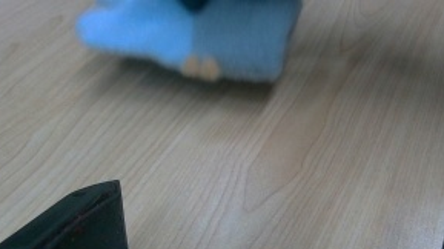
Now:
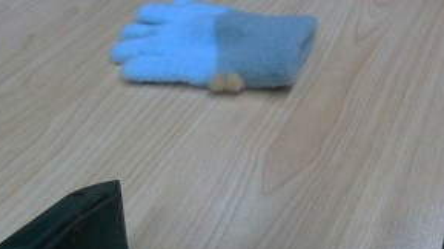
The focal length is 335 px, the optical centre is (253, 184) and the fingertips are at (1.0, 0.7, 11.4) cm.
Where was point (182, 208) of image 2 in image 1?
[162, 226]
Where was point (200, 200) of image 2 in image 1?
[181, 218]
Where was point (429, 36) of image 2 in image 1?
[414, 47]
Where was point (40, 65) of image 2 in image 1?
[23, 76]
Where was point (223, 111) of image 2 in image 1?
[206, 126]
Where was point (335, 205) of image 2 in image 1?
[317, 222]
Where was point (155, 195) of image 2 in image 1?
[137, 212]
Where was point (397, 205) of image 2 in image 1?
[378, 222]
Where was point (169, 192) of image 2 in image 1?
[150, 210]
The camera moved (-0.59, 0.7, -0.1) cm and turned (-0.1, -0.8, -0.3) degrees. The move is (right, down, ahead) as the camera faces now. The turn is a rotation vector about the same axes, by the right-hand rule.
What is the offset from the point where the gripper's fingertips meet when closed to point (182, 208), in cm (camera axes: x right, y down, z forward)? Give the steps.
In image 1: (162, 226)
Lens distortion: small
Corrected for the turn = (162, 226) rotated by (0.1, 0.8, 0.3) degrees = (167, 225)
Shift in y = 225 − 208 = 17 px
Pixels from centre = 225 − 184 = 41 px
Depth = (focal length × move down − pixels from centre × move ahead) / shift = (335 × 0.7 − 41 × (-0.1)) / 17 = (234.5 − (-4.1)) / 17 = 238.6 / 17 = 14.0 cm
Right of the camera = (x − centre x) × depth / focal length = (182 − 253) × 14.0 / 335 = -3.0 cm
Down from the camera = (y − centre y) × depth / focal length = (208 − 184) × 14.0 / 335 = 1.0 cm
Offset = (right, down, depth) − fingertips = (-3.0, 1.0, 14.0) − (1.0, 0.7, 11.4) = (-4.0, 0.3, 2.6) cm
If I closed now, would that point be between the fingertips? no
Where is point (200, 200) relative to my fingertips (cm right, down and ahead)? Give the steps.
In image 1: (181, 218)
Lens distortion: small
Corrected for the turn = (181, 218) rotated by (0.1, 0.8, 0.3) degrees = (186, 217)
Shift in y = 217 − 200 = 17 px
Pixels from centre = 217 − 184 = 33 px
Depth = (focal length × move down − pixels from centre × move ahead) / shift = (335 × 0.7 − 33 × (-0.1)) / 17 = (234.5 − (-3.3)) / 17 = 237.8 / 17 = 14.0 cm
Right of the camera = (x − centre x) × depth / focal length = (200 − 253) × 14.0 / 335 = -2.2 cm
Down from the camera = (y − centre y) × depth / focal length = (200 − 184) × 14.0 / 335 = 0.7 cm
Offset = (right, down, depth) − fingertips = (-2.2, 0.7, 14.0) − (1.0, 0.7, 11.4) = (-3.2, 0.0, 2.6) cm
If I closed now, would that point be between the fingertips? no
